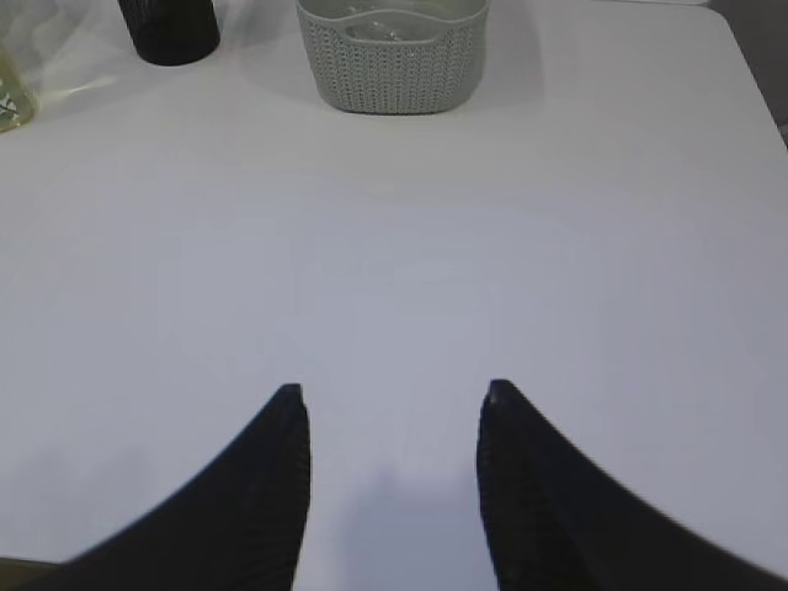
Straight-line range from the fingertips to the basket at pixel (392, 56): 15.2 inches.
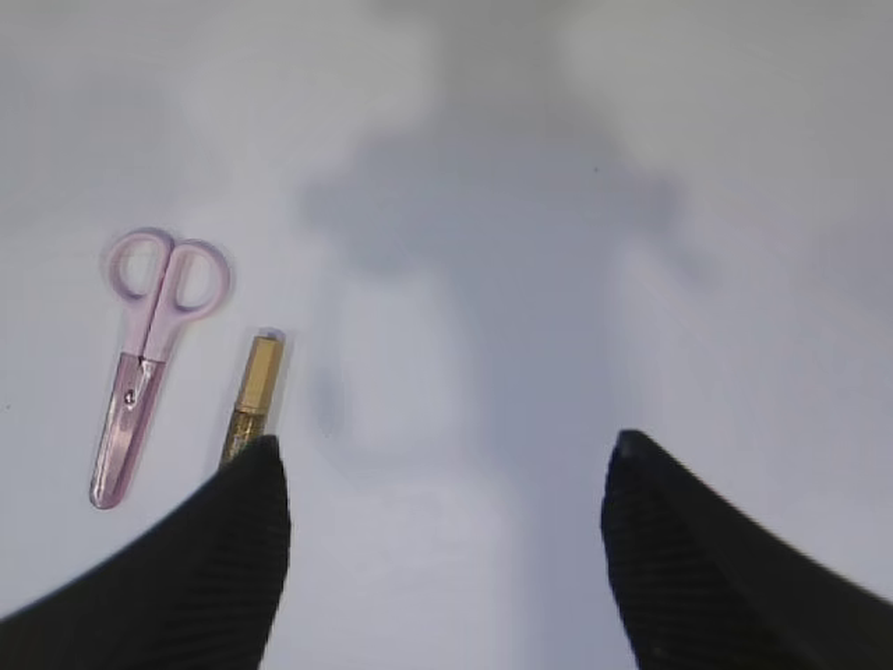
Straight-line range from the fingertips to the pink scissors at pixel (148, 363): 8.7 inches.
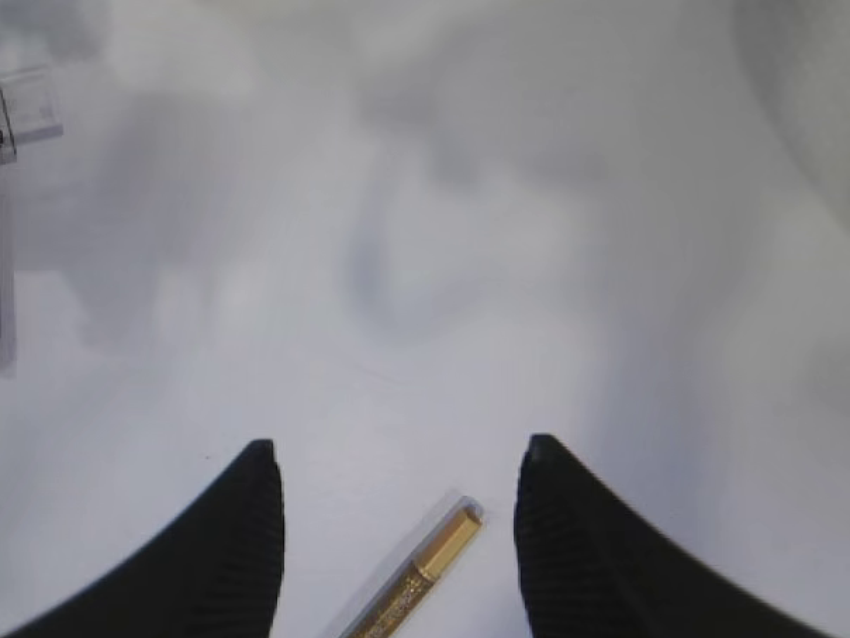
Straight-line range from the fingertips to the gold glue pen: 8.2 inches.
